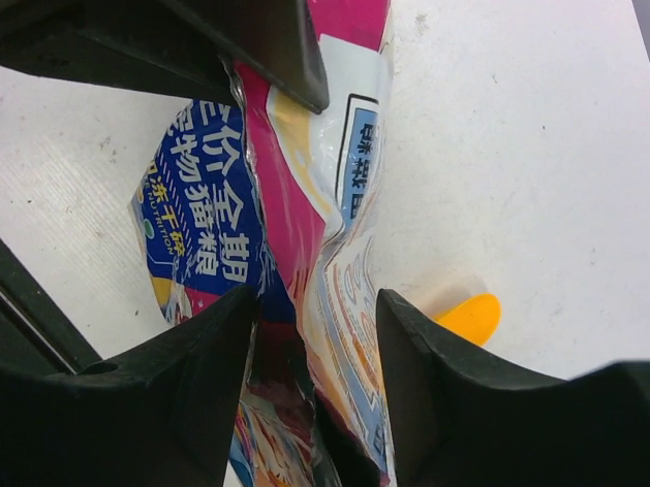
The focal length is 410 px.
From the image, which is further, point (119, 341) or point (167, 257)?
point (119, 341)

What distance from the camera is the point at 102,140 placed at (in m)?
0.353

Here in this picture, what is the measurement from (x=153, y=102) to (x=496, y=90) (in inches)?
14.05

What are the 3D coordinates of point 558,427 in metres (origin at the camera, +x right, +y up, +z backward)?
(0.024, -0.019, -0.042)

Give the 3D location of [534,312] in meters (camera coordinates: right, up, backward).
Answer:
(0.262, -0.086, -0.507)

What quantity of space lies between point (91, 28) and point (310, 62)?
48 millimetres

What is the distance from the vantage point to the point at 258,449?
215 mm

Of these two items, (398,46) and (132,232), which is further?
(398,46)

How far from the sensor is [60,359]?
37.3 centimetres

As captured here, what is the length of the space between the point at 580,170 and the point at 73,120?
1.799 feet

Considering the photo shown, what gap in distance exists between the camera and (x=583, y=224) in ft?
1.663

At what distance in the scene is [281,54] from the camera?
0.300ft

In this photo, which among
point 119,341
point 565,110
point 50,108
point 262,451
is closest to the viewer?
point 262,451

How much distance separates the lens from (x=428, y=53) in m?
0.420

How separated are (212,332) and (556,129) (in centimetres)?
50.8

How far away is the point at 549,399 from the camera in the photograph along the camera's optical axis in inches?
1.69

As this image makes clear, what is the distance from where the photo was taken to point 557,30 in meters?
0.457

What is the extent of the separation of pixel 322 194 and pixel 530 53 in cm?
45.2

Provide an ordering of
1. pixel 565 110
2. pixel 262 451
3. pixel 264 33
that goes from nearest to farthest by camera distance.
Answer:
1. pixel 264 33
2. pixel 262 451
3. pixel 565 110

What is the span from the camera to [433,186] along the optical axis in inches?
17.50

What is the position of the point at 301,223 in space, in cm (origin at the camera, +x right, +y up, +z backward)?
(-0.7, 0.6, -11.8)

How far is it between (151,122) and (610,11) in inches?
20.74

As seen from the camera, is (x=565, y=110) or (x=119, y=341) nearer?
(x=119, y=341)
